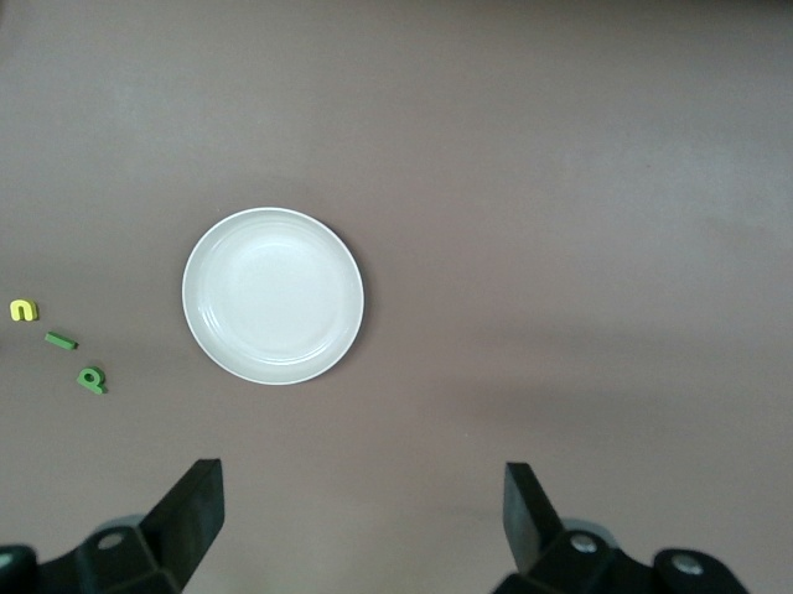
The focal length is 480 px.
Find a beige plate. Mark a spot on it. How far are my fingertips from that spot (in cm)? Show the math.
Where the fingertips would meet: pixel (368, 473), depth ≈ 16.4 cm
Beige plate: pixel (274, 296), depth ≈ 54.4 cm
Ahead = object depth - fingertip depth = 54.4 - 16.4 = 38.0 cm
Right of the fingertips ≈ -13.1 cm
Down from the fingertips ≈ -6.3 cm
Distance = √(ahead² + right² + down²) = √(38.0² + (-13.1)² + (-6.3)²) = 40.7 cm
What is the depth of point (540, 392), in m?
0.576
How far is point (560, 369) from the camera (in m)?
0.571
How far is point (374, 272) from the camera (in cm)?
54.5
